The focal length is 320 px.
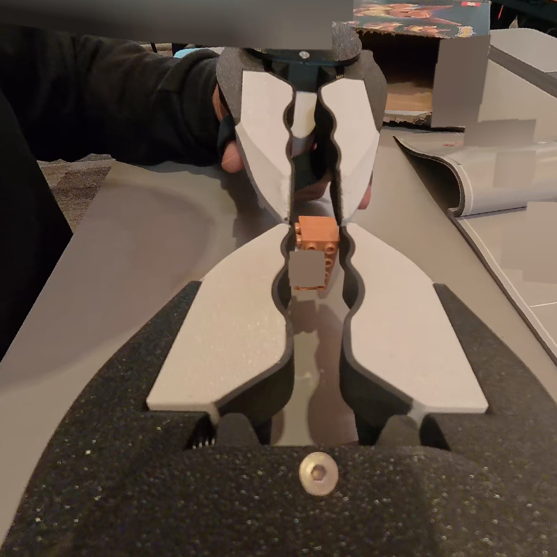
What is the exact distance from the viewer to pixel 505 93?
0.404 metres

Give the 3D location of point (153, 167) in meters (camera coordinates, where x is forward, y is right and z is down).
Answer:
(0.346, -0.128, -0.118)

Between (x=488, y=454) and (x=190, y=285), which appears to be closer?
(x=488, y=454)

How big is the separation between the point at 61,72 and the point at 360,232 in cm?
33.4

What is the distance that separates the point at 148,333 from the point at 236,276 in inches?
1.09

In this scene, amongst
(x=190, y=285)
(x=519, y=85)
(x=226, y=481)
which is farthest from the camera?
(x=519, y=85)

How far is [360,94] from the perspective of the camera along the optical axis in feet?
0.547

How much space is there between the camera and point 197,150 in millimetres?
315

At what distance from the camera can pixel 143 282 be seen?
9.76 inches

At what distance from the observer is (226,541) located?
0.047m

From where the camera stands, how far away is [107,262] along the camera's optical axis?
265 millimetres

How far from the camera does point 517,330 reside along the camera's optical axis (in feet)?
0.613

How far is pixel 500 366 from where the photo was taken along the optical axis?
2.67 inches

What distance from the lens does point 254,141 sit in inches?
5.83

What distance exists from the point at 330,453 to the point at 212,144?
0.300 meters

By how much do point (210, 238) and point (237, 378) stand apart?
0.212 metres

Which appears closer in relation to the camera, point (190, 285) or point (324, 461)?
point (324, 461)

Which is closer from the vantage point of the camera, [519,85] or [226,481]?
[226,481]

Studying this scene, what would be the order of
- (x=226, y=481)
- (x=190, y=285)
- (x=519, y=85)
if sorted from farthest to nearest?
(x=519, y=85) > (x=190, y=285) > (x=226, y=481)

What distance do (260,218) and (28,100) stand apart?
0.227m

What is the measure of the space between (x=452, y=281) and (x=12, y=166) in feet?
1.055

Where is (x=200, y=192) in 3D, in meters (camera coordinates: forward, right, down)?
(0.313, -0.073, -0.083)

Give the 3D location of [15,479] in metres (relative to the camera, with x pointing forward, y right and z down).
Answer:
(0.176, -0.121, 0.093)
